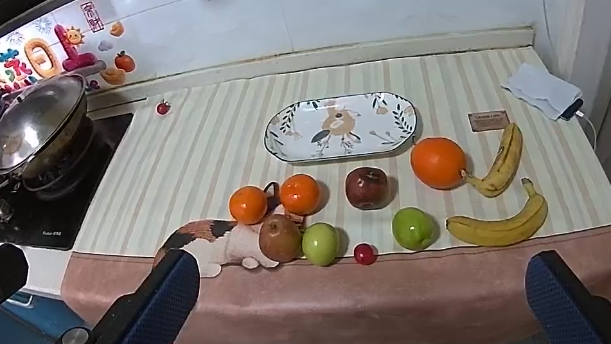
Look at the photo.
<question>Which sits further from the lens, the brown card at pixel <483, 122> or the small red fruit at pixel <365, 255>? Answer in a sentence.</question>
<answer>Of the small red fruit at pixel <365, 255> and the brown card at pixel <483, 122>, the one with the larger depth is the brown card.</answer>
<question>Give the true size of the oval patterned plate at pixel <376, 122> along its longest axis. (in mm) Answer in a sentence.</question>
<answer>The maximum extent of the oval patterned plate at pixel <376, 122> is roughly 278mm.</answer>
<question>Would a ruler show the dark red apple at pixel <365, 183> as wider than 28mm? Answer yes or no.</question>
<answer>yes</answer>
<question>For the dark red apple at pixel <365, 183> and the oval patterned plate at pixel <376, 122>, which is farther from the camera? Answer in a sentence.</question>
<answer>From the camera's viewpoint, the farther of the dark red apple at pixel <365, 183> and the oval patterned plate at pixel <376, 122> is the oval patterned plate.</answer>
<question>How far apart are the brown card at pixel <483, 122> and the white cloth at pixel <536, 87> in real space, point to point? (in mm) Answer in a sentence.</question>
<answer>The straight-line distance between the brown card at pixel <483, 122> and the white cloth at pixel <536, 87> is 140mm.</answer>
